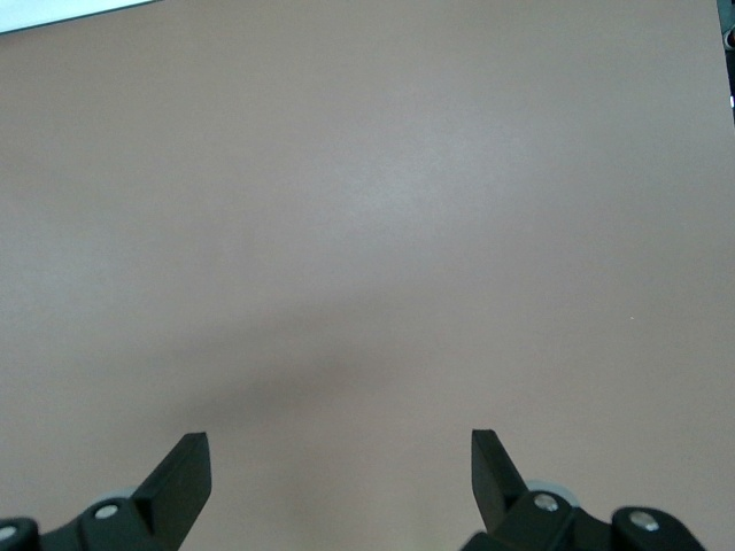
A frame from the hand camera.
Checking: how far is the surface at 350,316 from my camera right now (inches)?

~25.7in

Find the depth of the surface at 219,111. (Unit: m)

~0.625m

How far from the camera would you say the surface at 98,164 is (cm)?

~63.1cm

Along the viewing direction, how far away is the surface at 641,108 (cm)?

~62.7cm

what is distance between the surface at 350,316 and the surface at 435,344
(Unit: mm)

~132mm

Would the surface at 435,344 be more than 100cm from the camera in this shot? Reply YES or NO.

NO

